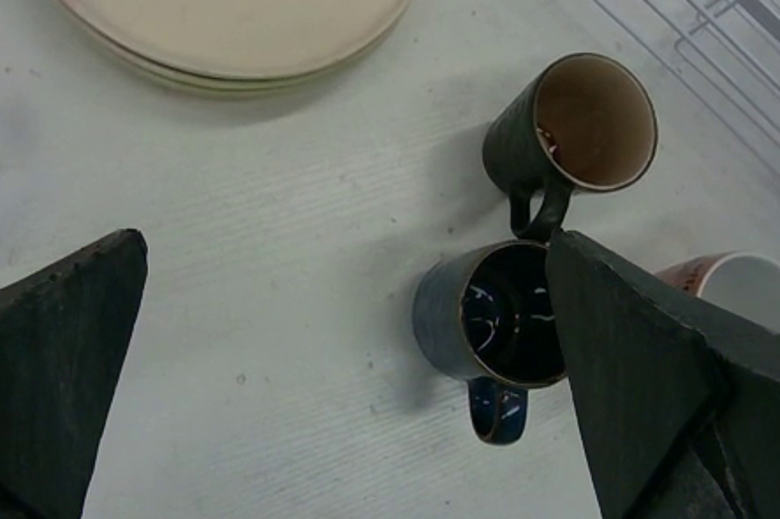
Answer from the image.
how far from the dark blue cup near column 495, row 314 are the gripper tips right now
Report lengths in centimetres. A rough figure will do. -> 21 centimetres
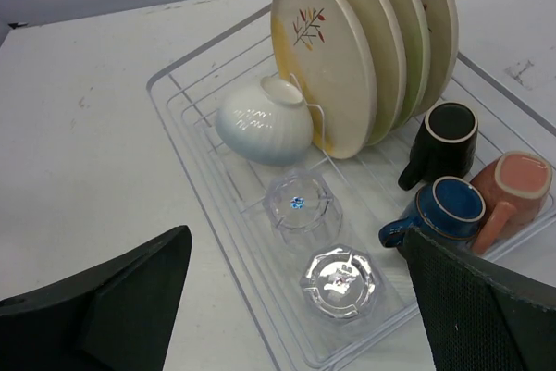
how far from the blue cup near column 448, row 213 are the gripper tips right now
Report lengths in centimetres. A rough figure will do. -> 22 centimetres
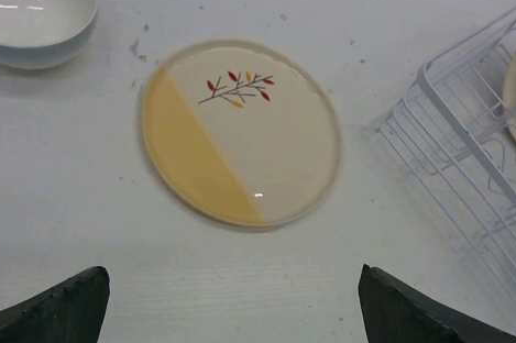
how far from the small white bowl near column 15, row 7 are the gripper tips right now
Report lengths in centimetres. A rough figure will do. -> 39 centimetres
